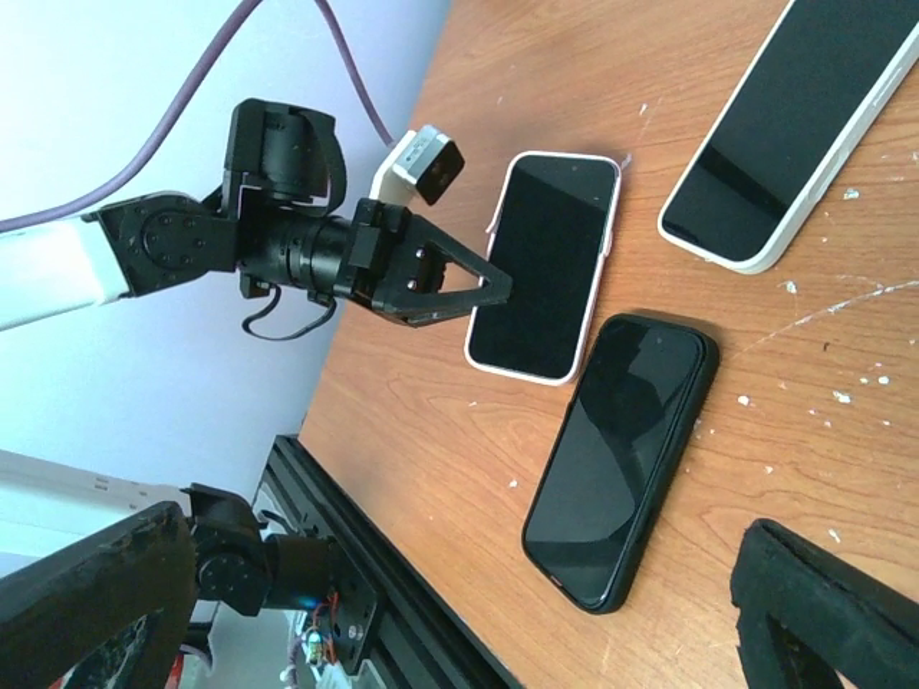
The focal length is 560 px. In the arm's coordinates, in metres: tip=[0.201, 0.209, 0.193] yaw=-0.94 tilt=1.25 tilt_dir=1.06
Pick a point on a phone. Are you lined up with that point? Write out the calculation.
Phone: at (834, 58)
Spot straight below the gripper: (899, 612)
Error right in the picture: about 0.064 m (as if seen from straight overhead; perspective puts the point's pixel left of the landing spot)
Error up in the picture: about 0.225 m
Picture right, in the arm's axes = (cos(yaw), sin(yaw)) = (cos(-0.94), sin(-0.94)) = (0.590, -0.808)
Picture up, in the arm's axes = (-sin(yaw), cos(yaw)) = (0.808, 0.590)
Move = error right * picture right + error up * picture up = 0.064 * (0.590, -0.808) + 0.225 * (0.808, 0.590) = (0.220, 0.081) m
Target = tip + move = (0.201, 0.209) + (0.220, 0.081) = (0.421, 0.290) m
Distance to move = sqrt(0.220^2 + 0.081^2) = 0.234 m
Lined up (within 0.02 m)? 0.234 >= 0.02, so no
